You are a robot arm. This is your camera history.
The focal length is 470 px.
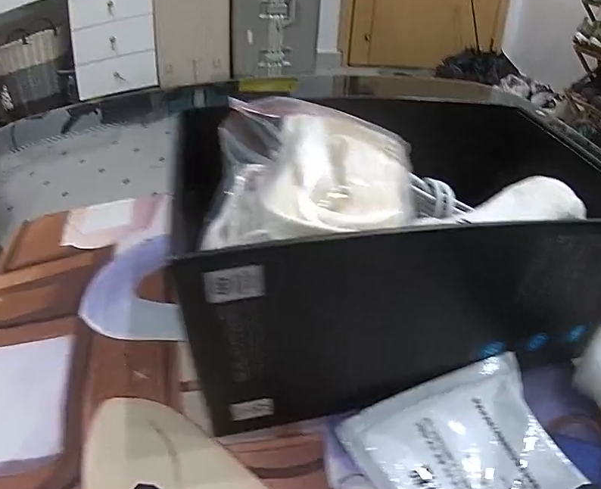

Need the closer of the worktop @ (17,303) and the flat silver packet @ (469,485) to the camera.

Going with the flat silver packet.

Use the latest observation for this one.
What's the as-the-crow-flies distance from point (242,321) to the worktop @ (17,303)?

Approximately 15.9 cm.

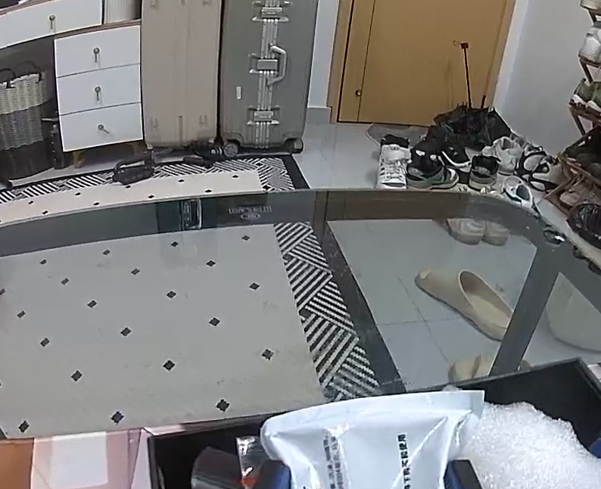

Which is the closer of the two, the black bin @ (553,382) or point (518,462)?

Point (518,462) is nearer.

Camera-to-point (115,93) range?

Its depth is about 166.5 cm.

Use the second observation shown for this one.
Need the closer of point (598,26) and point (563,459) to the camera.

Point (563,459) is closest.

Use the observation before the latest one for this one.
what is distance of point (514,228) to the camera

Estimated at 12.1 cm.

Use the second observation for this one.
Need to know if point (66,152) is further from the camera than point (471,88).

No.

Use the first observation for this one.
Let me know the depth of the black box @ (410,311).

About 13.2 cm from the camera.

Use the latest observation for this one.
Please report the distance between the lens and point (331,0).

Looks like 206.1 cm.

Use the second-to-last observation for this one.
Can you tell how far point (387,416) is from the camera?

About 14.4 cm from the camera.

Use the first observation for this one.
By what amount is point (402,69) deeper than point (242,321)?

About 227.6 cm further away.

